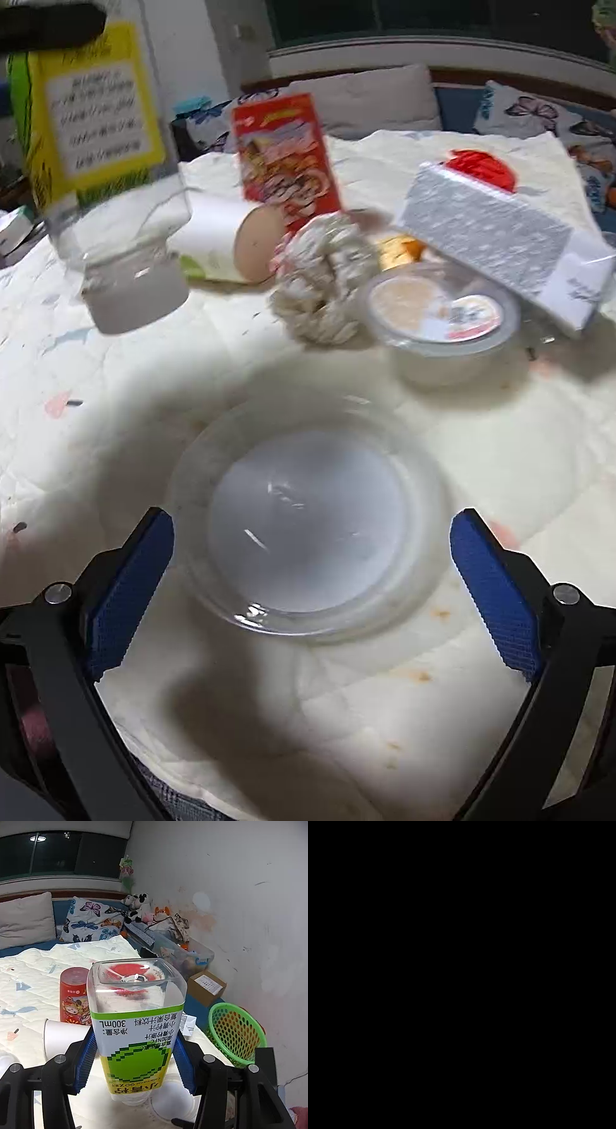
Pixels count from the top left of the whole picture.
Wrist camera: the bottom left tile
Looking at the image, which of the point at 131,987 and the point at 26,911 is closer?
the point at 131,987

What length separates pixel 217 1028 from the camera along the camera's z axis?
0.61m

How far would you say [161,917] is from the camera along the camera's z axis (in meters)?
1.45

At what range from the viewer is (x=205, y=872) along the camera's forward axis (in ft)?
3.58

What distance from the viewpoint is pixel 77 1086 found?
5.4 cm

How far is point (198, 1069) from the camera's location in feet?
0.23

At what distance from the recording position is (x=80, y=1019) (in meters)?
0.24

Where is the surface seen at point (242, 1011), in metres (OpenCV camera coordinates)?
(0.361, 0.137, 0.563)

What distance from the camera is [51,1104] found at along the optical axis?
0.115ft

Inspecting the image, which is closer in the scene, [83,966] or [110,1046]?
[110,1046]

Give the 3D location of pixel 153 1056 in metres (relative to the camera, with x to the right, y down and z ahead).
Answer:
(0.001, 0.054, 0.097)

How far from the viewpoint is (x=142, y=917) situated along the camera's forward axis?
1.58 metres

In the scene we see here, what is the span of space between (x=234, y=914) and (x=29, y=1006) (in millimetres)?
1223

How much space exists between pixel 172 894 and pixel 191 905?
0.28m

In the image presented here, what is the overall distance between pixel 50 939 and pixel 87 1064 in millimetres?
1543

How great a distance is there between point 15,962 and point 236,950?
4.022ft

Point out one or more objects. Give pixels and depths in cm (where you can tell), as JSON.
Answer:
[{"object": "square clear bottle", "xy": [136, 1009]}, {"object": "basket", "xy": [235, 1032], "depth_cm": 58.7}, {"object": "cardboard box", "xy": [207, 988]}]
